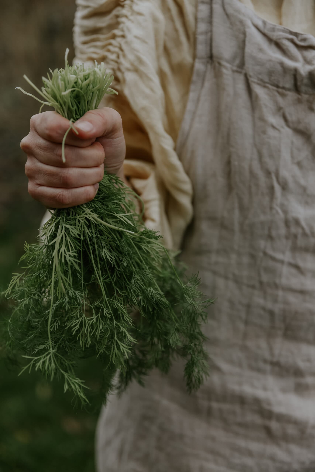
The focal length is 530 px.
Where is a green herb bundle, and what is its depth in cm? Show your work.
Location: (103, 279)
Edges: (65, 57), (124, 387)
Apparent size = √((124 − 65)² + (387 − 57)²) = 335 px
Actual size ≈ 29.0 cm
Depth = focal length × actual size ÷ apparent size = 530 × 29.0 ÷ 335 = 45.9 cm
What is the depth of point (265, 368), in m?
0.56
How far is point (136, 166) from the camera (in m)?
0.58
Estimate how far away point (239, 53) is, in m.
0.51
